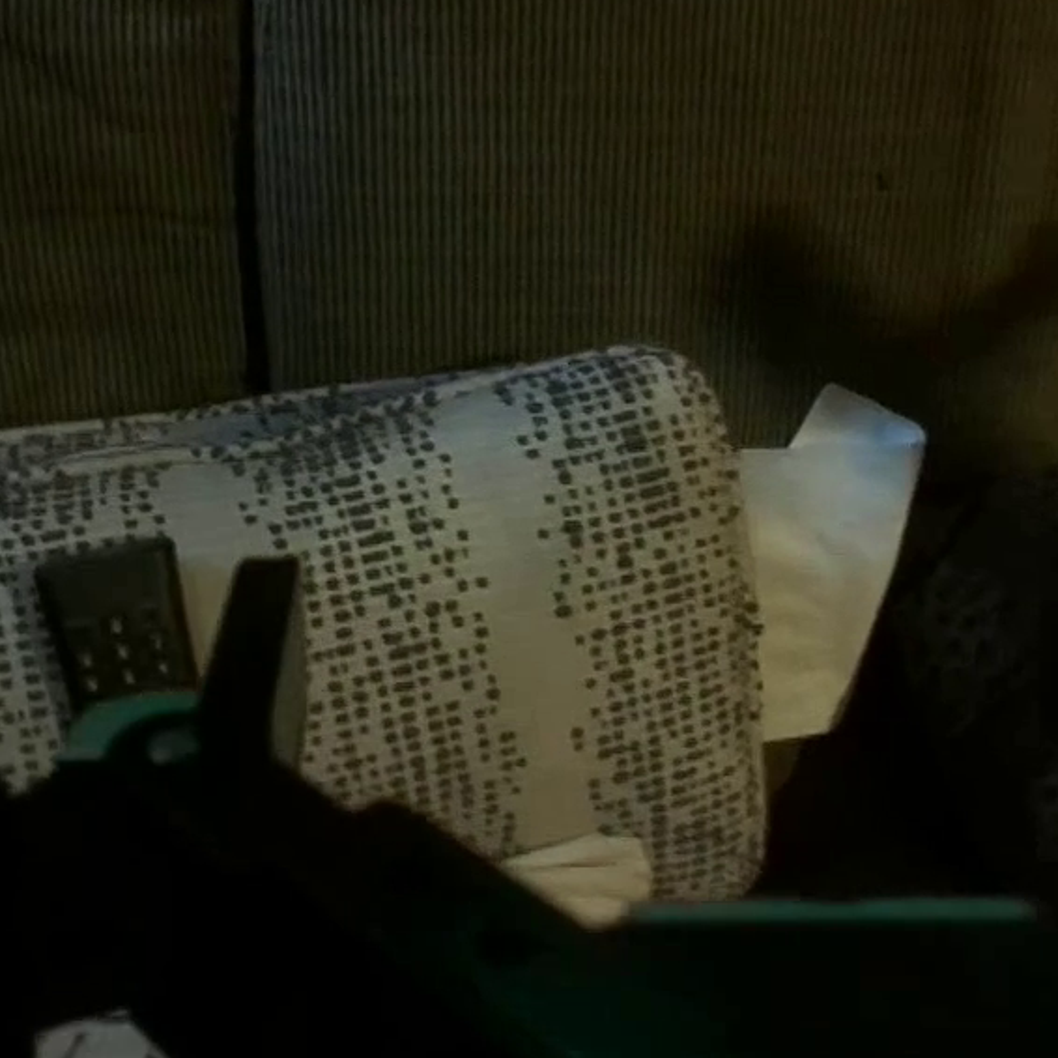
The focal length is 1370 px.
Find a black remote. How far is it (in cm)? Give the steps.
Location: (107, 589)
Endpoints: (53, 641), (184, 609)
Apparent size = √((184 − 53)² + (641 − 609)²) = 135 px
Actual size ≈ 4.8 cm
Distance = focal length × actual size / apparent size = 1370 × 4.8 / 135 = 48.7 cm
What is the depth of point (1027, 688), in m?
0.657
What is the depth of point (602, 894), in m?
0.546
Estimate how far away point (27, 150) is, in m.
0.639
